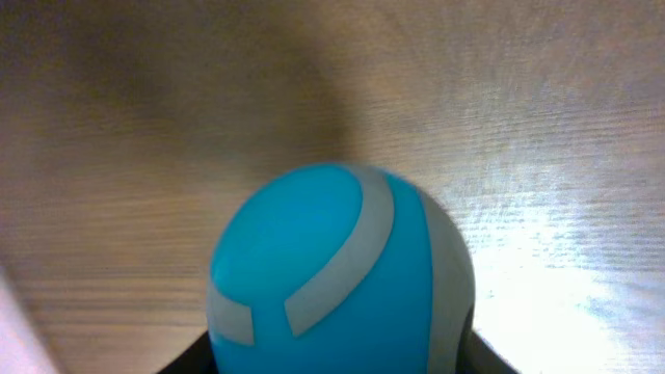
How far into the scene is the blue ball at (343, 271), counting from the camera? 6.9 centimetres
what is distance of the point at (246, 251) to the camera 7.3 centimetres
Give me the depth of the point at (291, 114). 12.1 centimetres
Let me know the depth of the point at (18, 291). 16.8 centimetres
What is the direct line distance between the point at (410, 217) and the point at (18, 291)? 20.4 centimetres
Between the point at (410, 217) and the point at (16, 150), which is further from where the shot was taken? the point at (16, 150)
